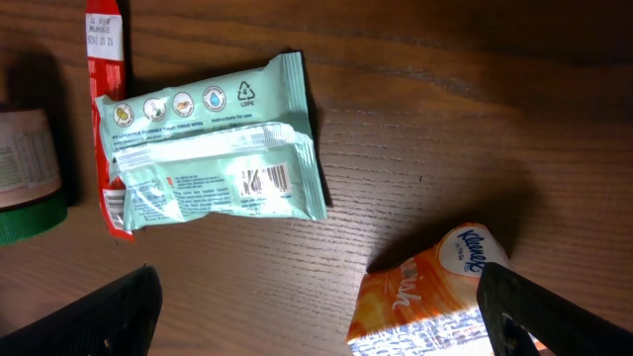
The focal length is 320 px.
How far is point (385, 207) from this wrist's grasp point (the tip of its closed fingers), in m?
0.09

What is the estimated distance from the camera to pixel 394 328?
127 millimetres

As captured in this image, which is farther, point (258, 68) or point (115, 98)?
point (115, 98)

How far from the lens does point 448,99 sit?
145 millimetres

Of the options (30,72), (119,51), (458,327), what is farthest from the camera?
(30,72)

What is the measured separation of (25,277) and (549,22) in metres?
0.43

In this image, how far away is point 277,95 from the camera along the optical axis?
0.517ft

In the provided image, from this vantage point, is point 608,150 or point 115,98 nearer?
point 608,150

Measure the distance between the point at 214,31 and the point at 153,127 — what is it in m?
0.06

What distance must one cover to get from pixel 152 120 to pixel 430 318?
16.5 cm

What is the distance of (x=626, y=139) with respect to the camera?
129mm

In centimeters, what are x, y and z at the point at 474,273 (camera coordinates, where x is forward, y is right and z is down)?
(12.3, 6.2, 3.7)

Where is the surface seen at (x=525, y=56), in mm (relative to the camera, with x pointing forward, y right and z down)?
(132, 88, -50)

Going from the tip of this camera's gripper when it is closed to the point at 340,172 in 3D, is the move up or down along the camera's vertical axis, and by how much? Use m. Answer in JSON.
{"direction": "up", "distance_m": 0.037}

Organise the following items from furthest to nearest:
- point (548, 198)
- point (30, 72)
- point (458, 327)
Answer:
1. point (30, 72)
2. point (548, 198)
3. point (458, 327)

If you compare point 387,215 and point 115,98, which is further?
point 115,98

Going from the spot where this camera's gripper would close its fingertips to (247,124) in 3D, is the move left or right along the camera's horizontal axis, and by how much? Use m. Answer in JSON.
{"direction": "left", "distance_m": 0.033}

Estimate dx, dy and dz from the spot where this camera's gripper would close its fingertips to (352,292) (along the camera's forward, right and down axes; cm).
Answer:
(9.5, 2.3, 3.4)

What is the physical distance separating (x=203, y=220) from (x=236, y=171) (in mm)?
61

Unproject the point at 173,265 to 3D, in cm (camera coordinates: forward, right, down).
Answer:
(23.1, -10.1, 6.4)

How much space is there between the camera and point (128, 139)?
7.00 inches

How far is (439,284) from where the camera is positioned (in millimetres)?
129

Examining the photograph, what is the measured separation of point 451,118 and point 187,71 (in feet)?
0.47

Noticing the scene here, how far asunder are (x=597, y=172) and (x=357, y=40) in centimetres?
11.9

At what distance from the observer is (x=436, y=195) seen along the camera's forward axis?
0.520ft

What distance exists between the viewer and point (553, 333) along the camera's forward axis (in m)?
0.07

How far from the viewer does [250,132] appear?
0.526ft
